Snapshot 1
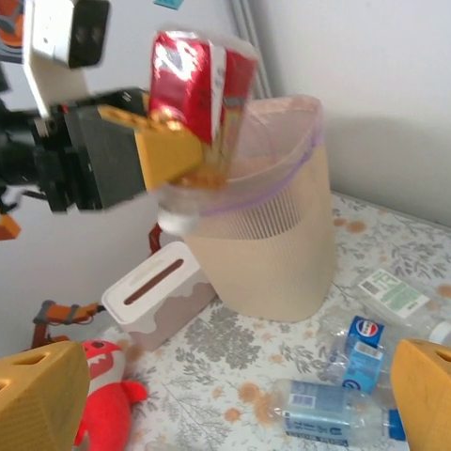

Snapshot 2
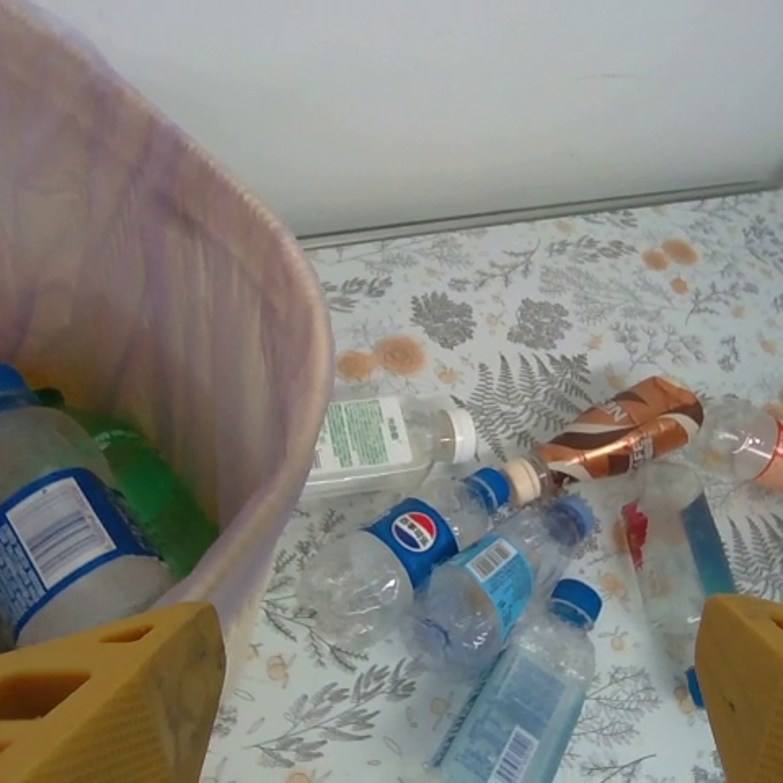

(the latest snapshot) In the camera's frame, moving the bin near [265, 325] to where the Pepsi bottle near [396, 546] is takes 0.8 in right, 4.3 in down and 7.8 in forward.
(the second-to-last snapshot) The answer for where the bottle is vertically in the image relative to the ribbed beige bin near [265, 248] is down.
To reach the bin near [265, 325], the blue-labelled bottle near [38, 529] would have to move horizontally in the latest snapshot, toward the right.
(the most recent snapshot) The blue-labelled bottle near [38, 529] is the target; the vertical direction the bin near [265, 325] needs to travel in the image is down.
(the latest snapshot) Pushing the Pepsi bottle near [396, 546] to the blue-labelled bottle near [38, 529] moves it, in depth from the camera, closer
